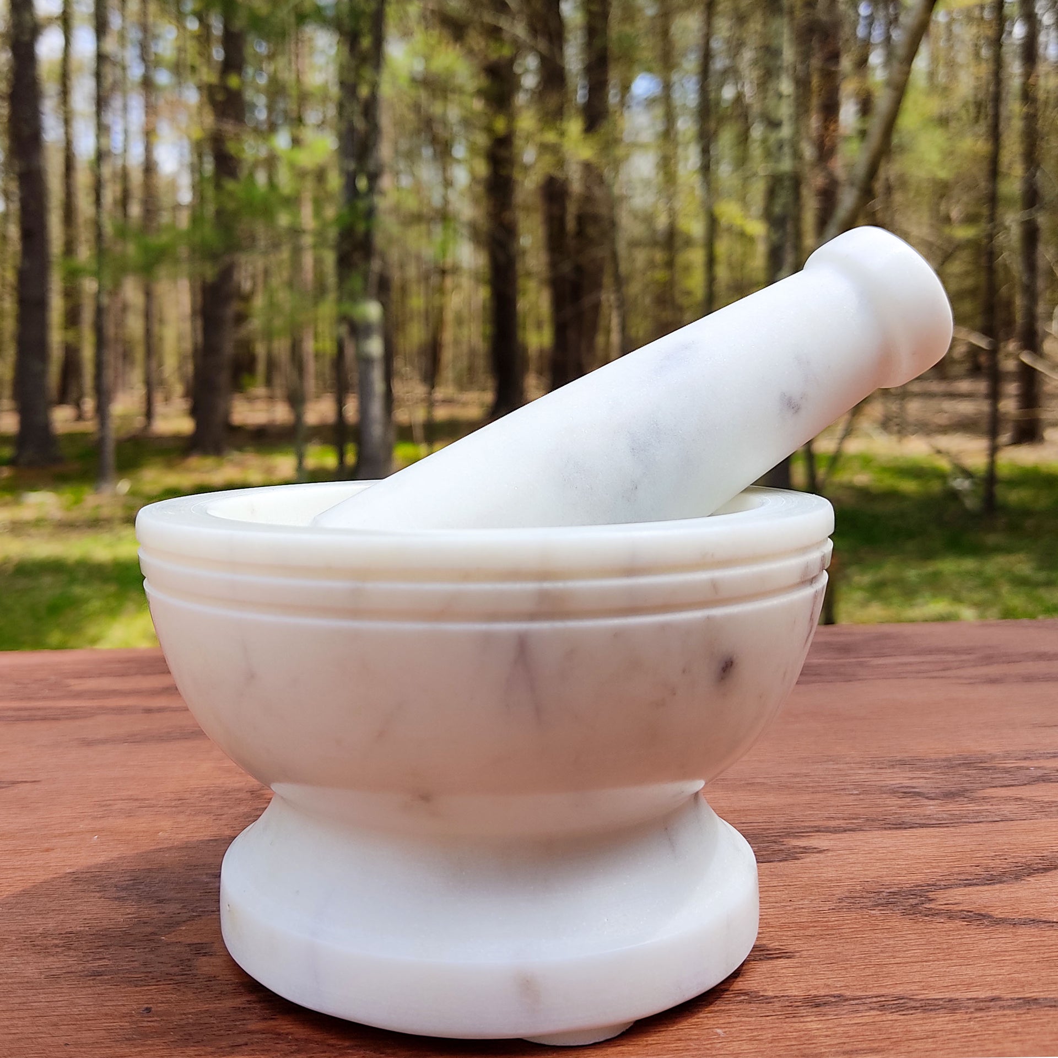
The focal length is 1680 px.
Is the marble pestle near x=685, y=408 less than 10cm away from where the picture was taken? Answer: No
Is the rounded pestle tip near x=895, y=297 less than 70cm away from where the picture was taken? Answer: Yes
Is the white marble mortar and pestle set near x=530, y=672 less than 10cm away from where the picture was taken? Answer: No
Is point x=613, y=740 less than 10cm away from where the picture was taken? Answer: No
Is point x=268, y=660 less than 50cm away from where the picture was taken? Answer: Yes
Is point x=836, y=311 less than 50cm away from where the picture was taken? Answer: Yes
